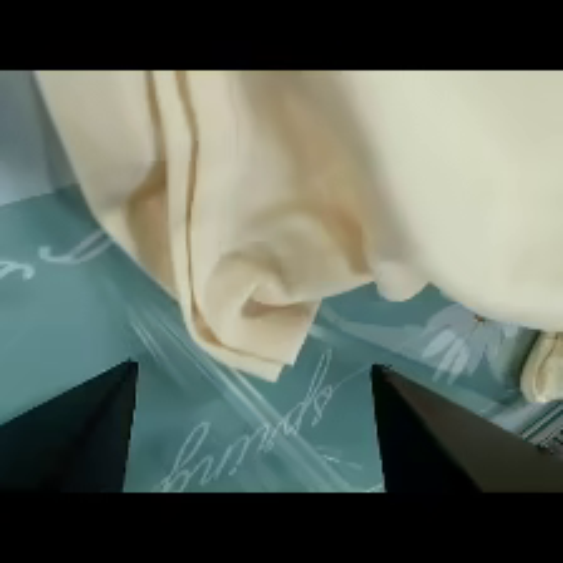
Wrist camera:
### depth of the spot at (x=526, y=403)
[cm] Format: JSON
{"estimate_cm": 46.5}

### Between the spot at (x=139, y=159) and the spot at (x=526, y=335), which is at greater depth? Format: JSON
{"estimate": "spot at (x=526, y=335)"}

### What's the distance from my viewpoint to the spot at (x=285, y=333), in cm? Format: JSON
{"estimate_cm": 22.8}

### From where this photo was taken, how far away is the spot at (x=16, y=129), in cm? Format: JSON
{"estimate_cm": 14.4}

### How far away from the viewer does the spot at (x=257, y=388) sit, in cm? Format: JSON
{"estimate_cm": 24.8}

### What's the distance from my viewpoint to the spot at (x=305, y=327), in cm? Format: JSON
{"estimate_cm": 23.3}

### Distance between the spot at (x=526, y=403) and the spot at (x=526, y=335) please
[cm] Format: JSON
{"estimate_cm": 9.3}

### how far away is the spot at (x=257, y=388) from the spot at (x=16, y=129)
[cm] Format: JSON
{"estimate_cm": 14.3}

